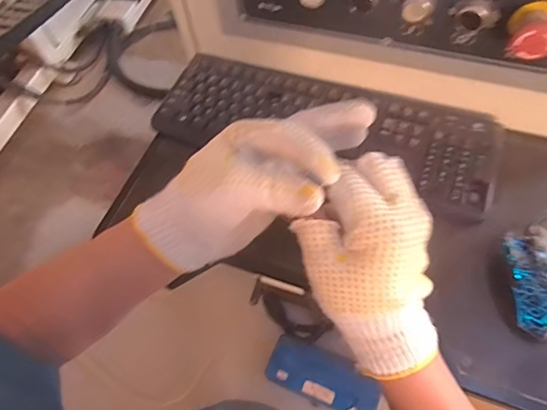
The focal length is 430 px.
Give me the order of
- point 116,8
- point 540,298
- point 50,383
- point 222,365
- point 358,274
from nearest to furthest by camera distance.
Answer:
1. point 358,274
2. point 50,383
3. point 540,298
4. point 222,365
5. point 116,8

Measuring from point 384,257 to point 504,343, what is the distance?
0.840 feet

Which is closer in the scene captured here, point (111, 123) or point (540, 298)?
point (540, 298)

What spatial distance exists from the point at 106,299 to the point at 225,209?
0.512ft

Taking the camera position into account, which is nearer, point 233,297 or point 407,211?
point 407,211

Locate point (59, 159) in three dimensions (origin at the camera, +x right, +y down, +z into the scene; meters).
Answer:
(-0.956, -0.205, 1.930)

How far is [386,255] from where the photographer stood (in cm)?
27.1

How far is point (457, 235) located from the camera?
0.488m

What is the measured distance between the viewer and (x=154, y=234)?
12.21 inches

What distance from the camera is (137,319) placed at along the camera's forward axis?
135.9cm

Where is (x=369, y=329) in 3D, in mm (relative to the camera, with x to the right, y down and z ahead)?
(65, 84, 291)

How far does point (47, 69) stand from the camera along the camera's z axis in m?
2.037

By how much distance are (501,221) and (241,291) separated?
1142mm

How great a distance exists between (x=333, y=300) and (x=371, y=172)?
3.58 inches

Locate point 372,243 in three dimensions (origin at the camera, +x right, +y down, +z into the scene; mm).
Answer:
(62, 24, 273)

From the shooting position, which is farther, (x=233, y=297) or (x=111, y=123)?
(x=111, y=123)

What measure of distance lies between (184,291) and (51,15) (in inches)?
49.62

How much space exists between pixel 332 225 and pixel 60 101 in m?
2.032

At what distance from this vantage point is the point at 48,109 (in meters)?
1.951

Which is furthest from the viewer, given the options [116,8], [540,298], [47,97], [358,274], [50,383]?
[116,8]

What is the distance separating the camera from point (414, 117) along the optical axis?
1.827ft

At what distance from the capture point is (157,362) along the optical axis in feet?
4.387

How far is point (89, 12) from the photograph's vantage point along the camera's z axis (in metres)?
2.138
